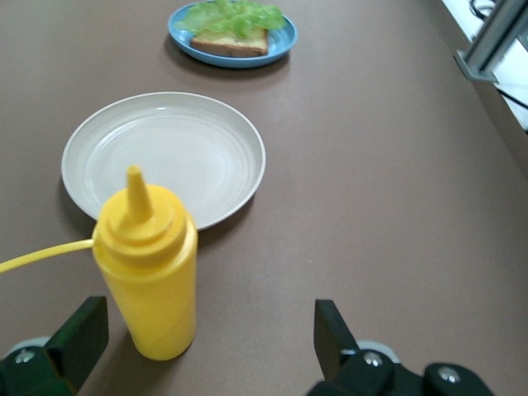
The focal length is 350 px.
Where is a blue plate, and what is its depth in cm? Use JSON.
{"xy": [281, 39], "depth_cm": 54.7}
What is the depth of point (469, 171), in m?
0.407
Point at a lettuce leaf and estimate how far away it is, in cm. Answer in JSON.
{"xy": [222, 16], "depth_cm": 53.5}
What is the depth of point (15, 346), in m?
0.250
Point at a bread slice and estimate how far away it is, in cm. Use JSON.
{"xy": [227, 45], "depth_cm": 51.1}
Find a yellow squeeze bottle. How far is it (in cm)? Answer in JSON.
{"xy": [145, 232], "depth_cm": 14.5}
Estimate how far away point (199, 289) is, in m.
0.290
